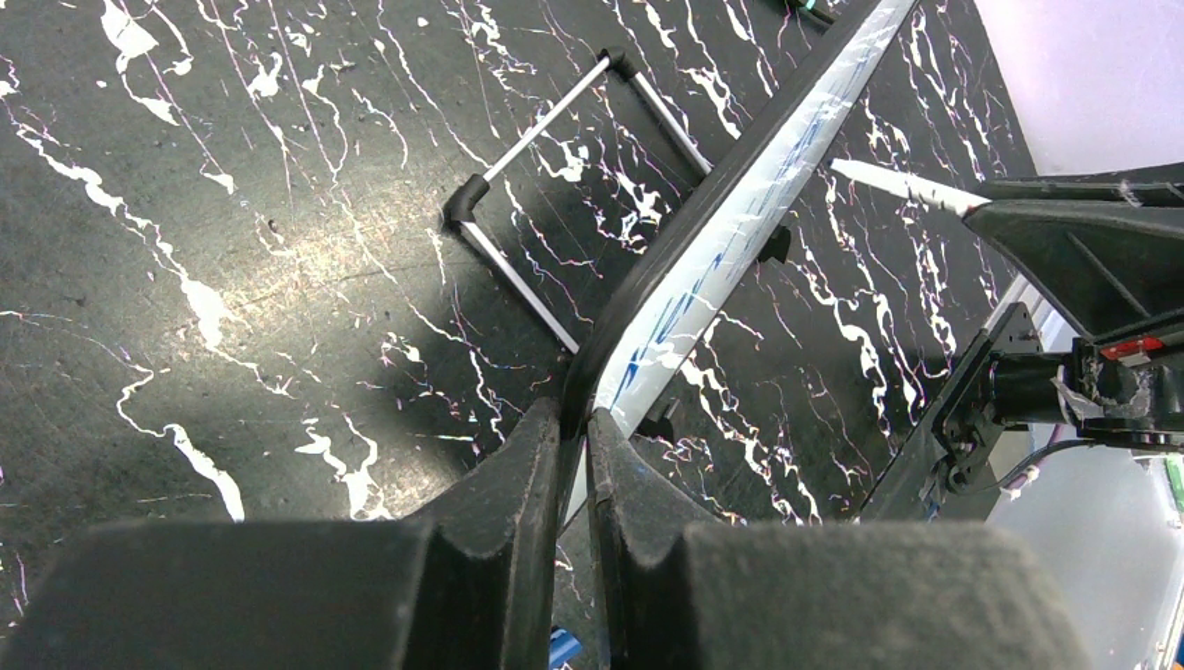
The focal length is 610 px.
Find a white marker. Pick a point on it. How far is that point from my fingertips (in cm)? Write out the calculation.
Where the fingertips would meet: pixel (571, 413), depth: about 14.9 cm
White marker: pixel (902, 184), depth: about 27.1 cm
Ahead = object depth - fingertip depth = 27.1 - 14.9 = 12.2 cm
Right of the fingertips: about 14.8 cm
Down from the fingertips: about -8.8 cm
Straight-line distance = sqrt(ahead^2 + right^2 + down^2) = sqrt(12.2^2 + 14.8^2 + (-8.8)^2) = 21.1 cm
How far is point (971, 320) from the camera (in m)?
0.546
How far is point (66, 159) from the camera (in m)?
0.218
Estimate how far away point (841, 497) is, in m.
0.434
